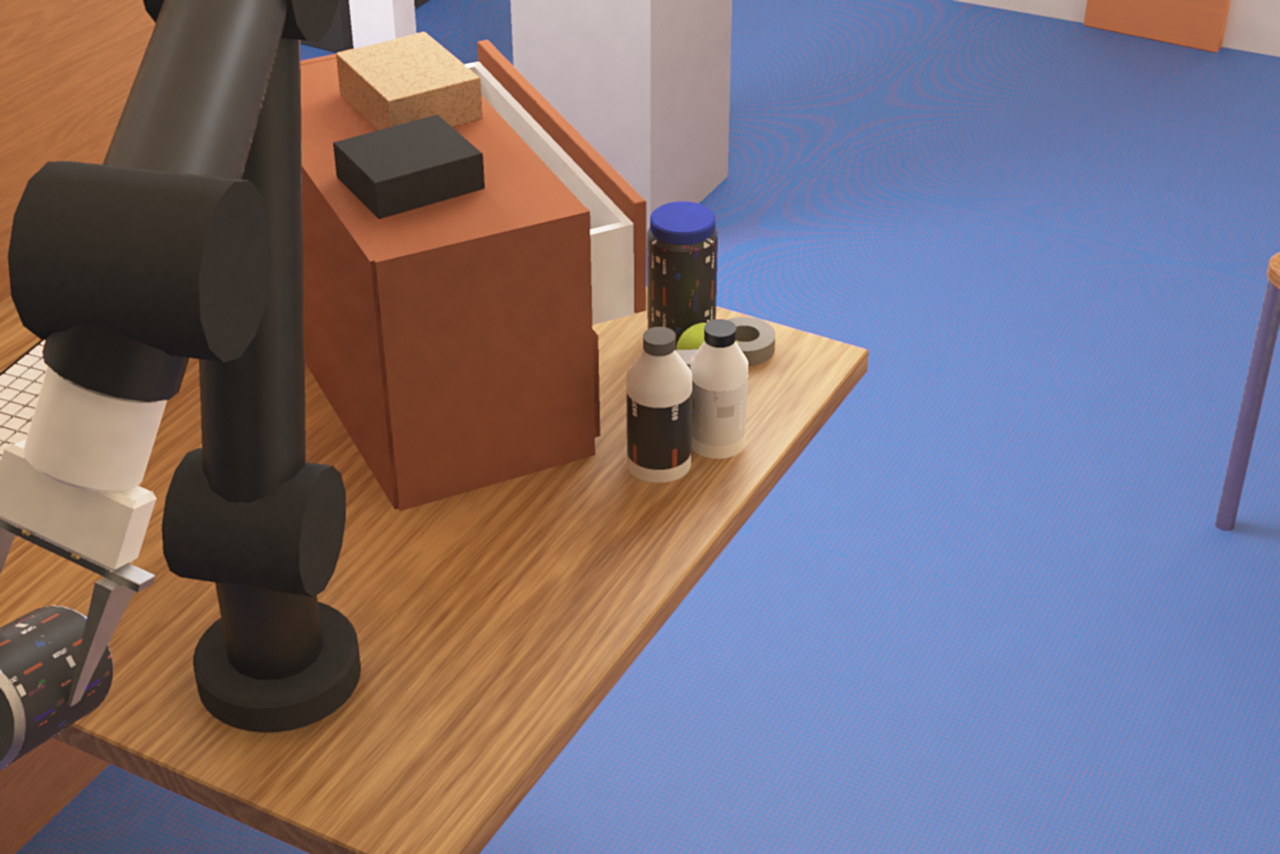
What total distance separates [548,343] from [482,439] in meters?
0.111

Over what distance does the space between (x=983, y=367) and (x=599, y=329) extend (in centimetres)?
135.0

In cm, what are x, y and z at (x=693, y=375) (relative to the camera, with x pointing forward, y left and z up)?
(183.5, -5.1, 4.9)

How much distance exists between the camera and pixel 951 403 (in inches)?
124.92

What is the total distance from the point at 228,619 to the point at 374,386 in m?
0.294

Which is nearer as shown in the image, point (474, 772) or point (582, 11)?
point (474, 772)

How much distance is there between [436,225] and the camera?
5.581ft

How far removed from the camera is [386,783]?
1529 mm

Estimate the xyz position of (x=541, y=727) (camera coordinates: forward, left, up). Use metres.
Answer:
(1.579, 0.080, -0.244)

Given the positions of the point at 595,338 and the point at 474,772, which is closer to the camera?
the point at 474,772

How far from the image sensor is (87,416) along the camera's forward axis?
1.092m

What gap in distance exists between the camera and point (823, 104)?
404.8cm

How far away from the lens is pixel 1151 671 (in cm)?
265.7

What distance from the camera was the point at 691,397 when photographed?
5.954 feet

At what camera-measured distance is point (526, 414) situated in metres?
1.813

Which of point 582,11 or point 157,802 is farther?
point 582,11

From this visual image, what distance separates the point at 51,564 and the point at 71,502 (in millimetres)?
656
